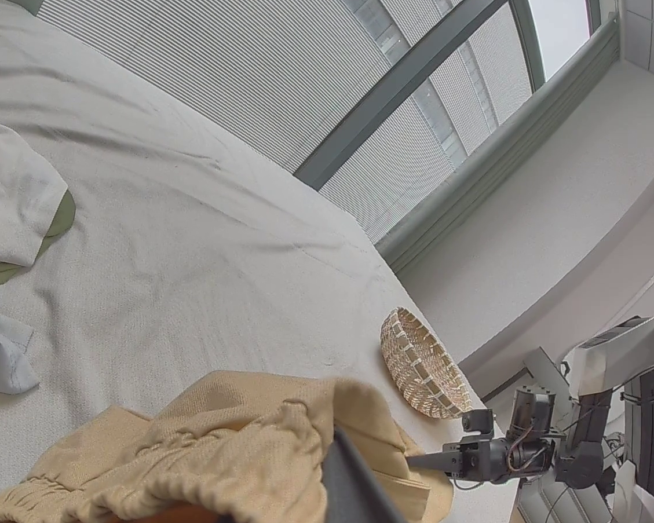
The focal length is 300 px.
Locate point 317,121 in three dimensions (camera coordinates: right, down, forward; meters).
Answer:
(-0.038, -0.672, 1.370)

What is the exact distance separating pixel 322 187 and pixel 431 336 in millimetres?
1012

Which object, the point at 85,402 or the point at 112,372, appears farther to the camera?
the point at 112,372

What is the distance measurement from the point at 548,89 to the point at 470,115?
622mm

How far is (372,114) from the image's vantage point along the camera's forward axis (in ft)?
4.421

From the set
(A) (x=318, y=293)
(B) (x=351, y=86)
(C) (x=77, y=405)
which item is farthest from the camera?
(B) (x=351, y=86)

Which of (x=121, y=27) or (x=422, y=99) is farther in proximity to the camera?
(x=422, y=99)

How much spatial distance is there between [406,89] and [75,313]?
1513mm

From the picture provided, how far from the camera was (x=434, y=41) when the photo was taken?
1224mm

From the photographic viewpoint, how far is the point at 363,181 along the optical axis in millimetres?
1622

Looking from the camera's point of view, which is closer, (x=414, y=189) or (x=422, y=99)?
(x=422, y=99)

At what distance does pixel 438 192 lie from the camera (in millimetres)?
1804

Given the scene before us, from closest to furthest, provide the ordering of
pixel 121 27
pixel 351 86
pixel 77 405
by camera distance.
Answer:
pixel 77 405 < pixel 121 27 < pixel 351 86

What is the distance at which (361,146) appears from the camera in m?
1.456

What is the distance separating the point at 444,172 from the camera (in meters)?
1.839

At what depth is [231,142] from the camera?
38.62 inches

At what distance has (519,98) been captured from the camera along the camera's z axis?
1678 mm

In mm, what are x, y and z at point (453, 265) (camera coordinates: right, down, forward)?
(882, 25, 2022)

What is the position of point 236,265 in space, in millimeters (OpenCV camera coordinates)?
(-141, 6, 452)

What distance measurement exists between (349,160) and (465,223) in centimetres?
106.4

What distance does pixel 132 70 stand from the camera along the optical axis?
843 mm

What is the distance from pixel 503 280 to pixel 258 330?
6.230ft

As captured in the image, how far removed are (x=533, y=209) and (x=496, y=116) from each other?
2.163 ft
